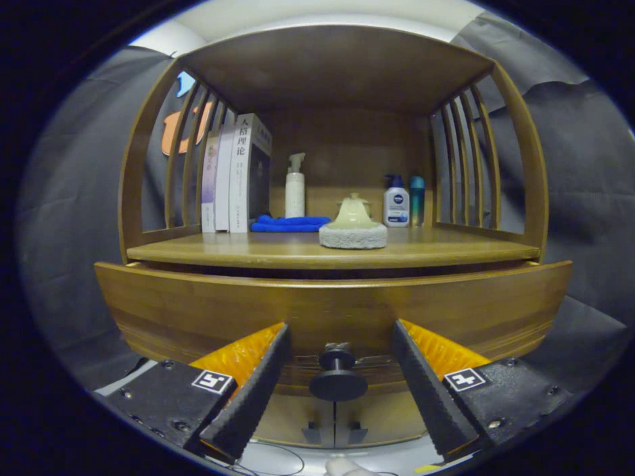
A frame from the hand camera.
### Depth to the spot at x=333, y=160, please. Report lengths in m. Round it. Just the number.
0.50

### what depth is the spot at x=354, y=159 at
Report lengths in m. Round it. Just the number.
0.49

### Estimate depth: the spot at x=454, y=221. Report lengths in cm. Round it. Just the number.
40

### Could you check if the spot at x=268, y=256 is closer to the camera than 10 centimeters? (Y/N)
N

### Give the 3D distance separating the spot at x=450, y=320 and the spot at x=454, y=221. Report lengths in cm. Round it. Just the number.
34

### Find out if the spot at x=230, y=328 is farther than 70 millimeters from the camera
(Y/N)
Y

